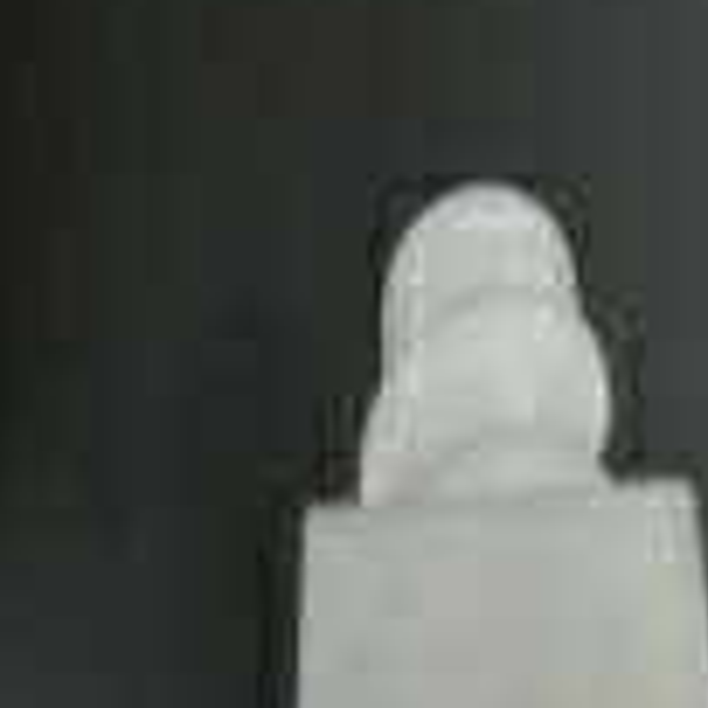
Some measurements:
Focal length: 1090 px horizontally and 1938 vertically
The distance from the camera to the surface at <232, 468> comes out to 16 centimeters.
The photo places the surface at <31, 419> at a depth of 16 centimeters.
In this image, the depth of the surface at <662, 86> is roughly 16 centimeters.
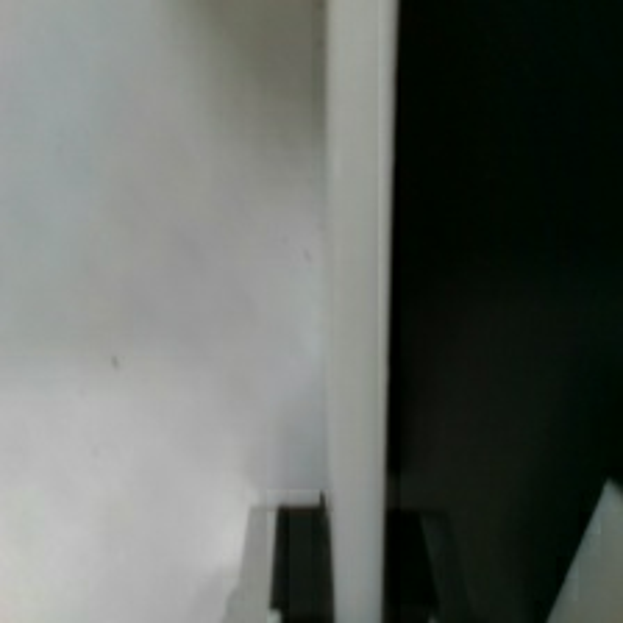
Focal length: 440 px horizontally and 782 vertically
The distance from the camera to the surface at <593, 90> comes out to 8 centimeters.
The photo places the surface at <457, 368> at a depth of 9 centimeters.
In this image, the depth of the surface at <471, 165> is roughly 8 centimeters.
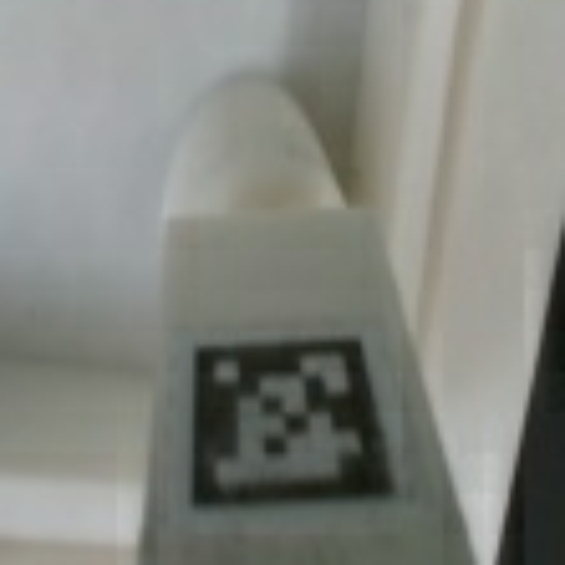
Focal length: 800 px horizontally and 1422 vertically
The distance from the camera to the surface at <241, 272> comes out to 9 centimeters.
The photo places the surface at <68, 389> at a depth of 15 centimeters.
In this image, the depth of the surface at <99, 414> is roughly 15 centimeters.
